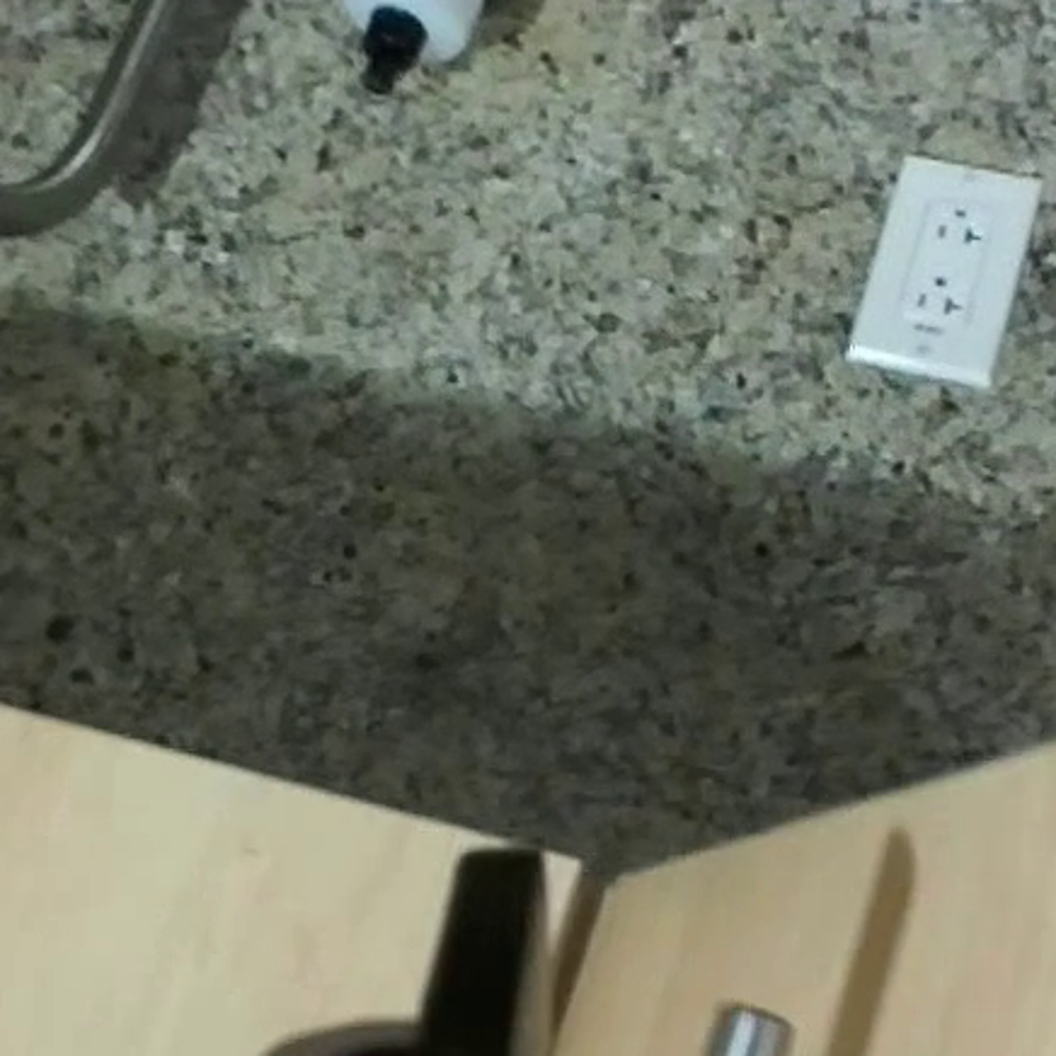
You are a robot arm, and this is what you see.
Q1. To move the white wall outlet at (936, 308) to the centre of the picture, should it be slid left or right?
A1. Left.

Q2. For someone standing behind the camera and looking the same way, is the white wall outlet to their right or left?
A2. Right.

